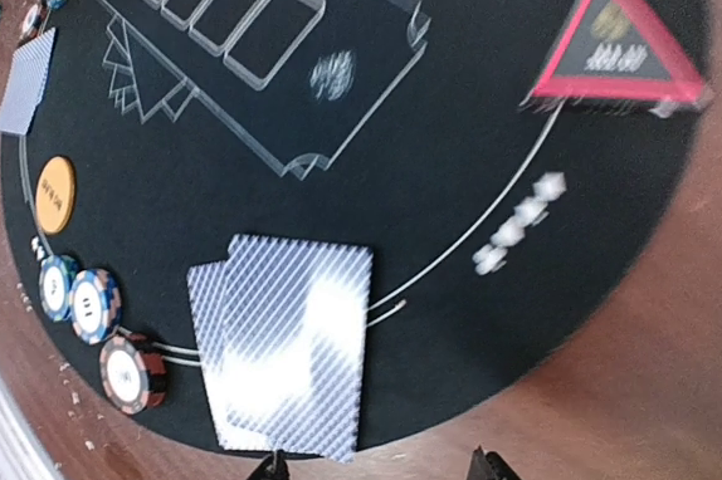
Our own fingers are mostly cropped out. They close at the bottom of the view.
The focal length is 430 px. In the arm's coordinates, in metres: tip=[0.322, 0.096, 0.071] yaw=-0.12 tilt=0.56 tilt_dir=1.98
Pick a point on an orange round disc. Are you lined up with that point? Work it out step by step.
Orange round disc: at (57, 180)
Spot straight below the gripper: (429, 405)
Offset right in the image ≈ -0.229 m
Offset up in the image ≈ 0.109 m
Image right, in the arm's axes = (cos(yaw), sin(yaw)) = (cos(-0.12), sin(-0.12)) = (0.993, -0.120)
Image up, in the arm's axes = (-sin(yaw), cos(yaw)) = (0.120, 0.993)
Move = offset right × image right + offset up × image up = -0.229 × (0.993, -0.120) + 0.109 × (0.120, 0.993) = (-0.214, 0.136) m
New position = tip + move = (0.322, 0.096) + (-0.214, 0.136) = (0.108, 0.232) m
Distance to move = √((-0.214)² + 0.136²) = 0.254 m
Lined up (within 0.02 m)? 0.254 ≥ 0.02, so no
